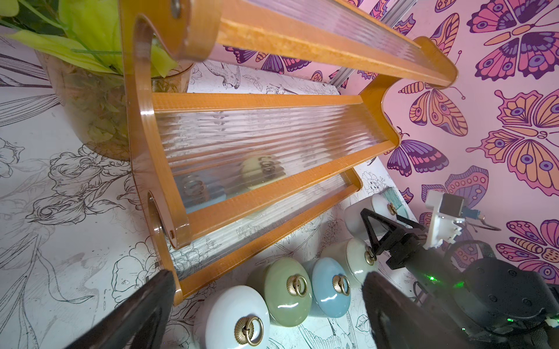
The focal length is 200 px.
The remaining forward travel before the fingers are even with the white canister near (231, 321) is 5.5 centimetres.
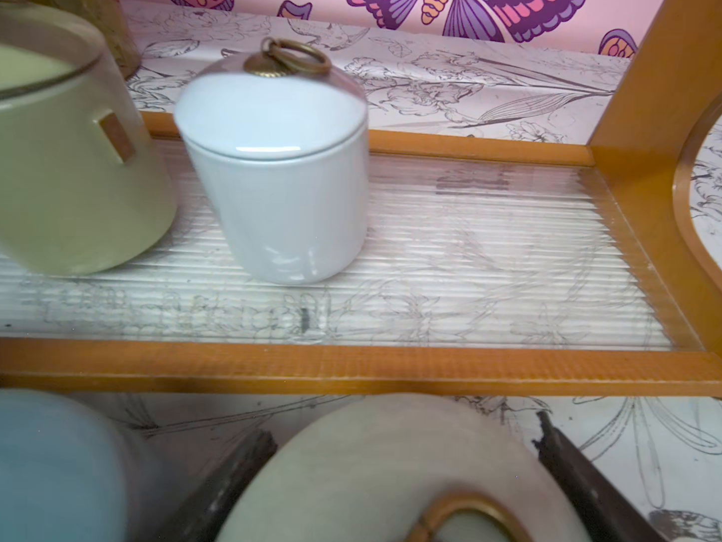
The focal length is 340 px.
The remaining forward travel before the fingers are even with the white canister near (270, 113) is 6.8 centimetres.
